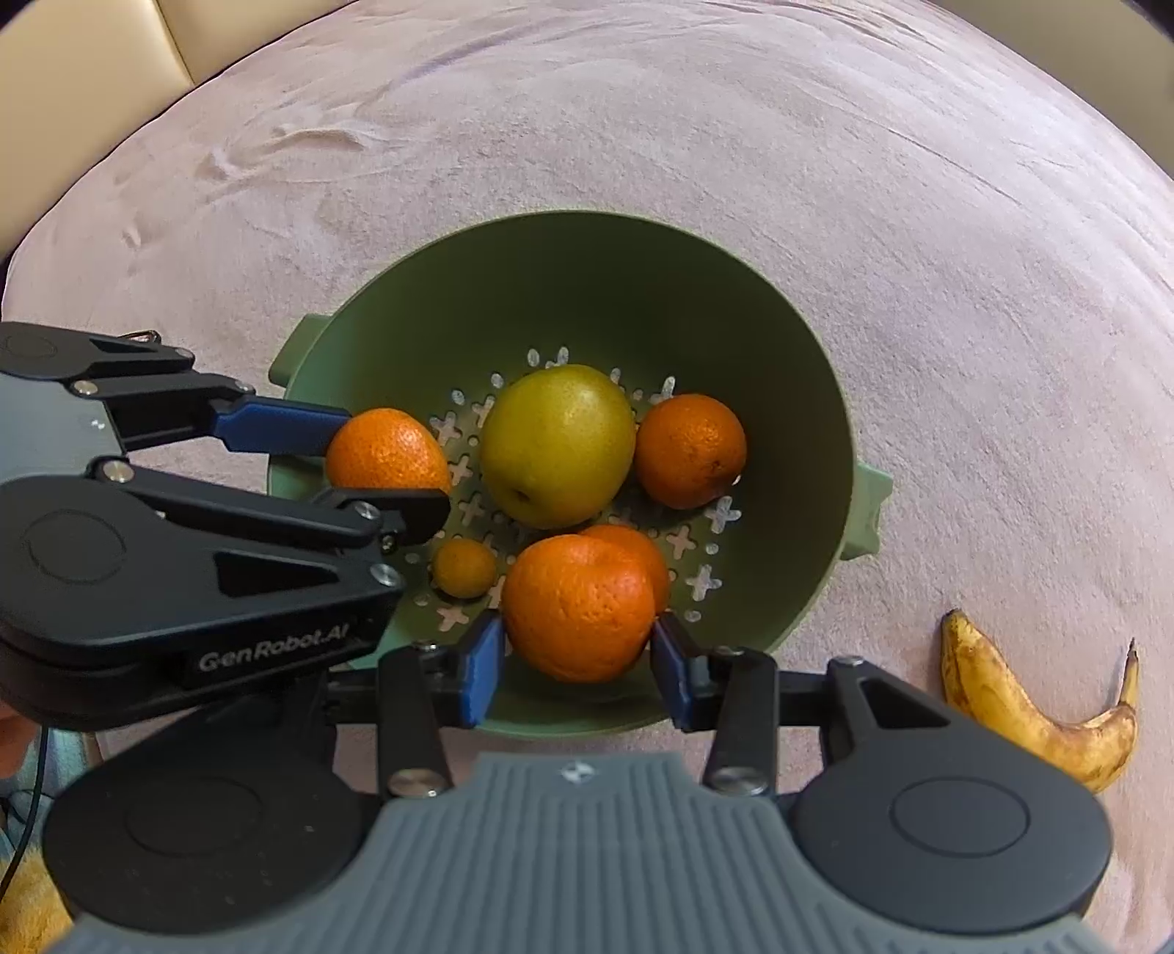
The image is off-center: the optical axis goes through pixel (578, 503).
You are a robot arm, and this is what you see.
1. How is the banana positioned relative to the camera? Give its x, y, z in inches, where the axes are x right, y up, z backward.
(7.3, -3.6, -6.7)
